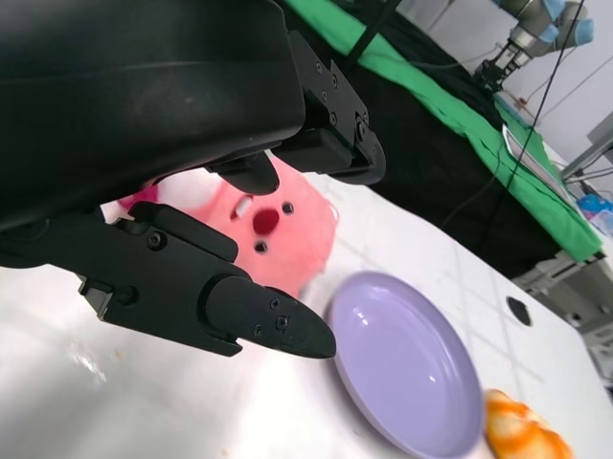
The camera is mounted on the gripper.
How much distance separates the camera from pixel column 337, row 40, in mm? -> About 859 mm.
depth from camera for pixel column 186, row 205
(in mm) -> About 288 mm.
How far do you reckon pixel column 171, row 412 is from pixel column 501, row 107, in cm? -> About 139.2 cm.
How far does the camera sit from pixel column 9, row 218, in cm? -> About 5.7 cm.
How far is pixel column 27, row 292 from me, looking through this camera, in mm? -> About 240 mm.
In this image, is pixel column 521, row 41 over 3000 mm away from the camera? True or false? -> False.
